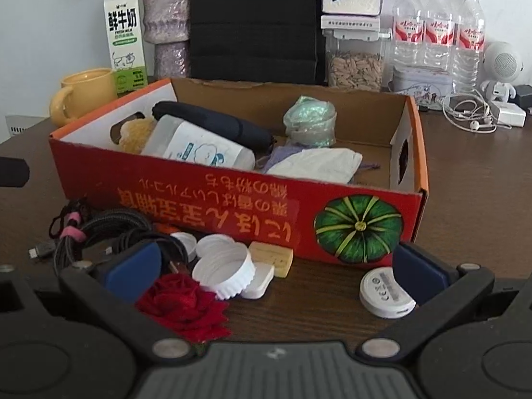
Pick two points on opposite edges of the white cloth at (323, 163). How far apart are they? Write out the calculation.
Actual size: about 7.2 cm
Edge pixels: (284, 159), (358, 168)
Apparent size = sqrt((358 - 284)^2 + (168 - 159)^2) = 75 px
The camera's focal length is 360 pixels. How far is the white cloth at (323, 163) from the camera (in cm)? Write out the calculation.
Depth = focal length * actual size / apparent size = 360 * 7.2 / 75 = 34.6 cm
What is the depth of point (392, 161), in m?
0.382
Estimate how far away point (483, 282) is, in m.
0.076
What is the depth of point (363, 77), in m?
0.609
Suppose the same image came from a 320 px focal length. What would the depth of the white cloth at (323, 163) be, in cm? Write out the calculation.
Depth = focal length * actual size / apparent size = 320 * 7.2 / 75 = 30.7 cm
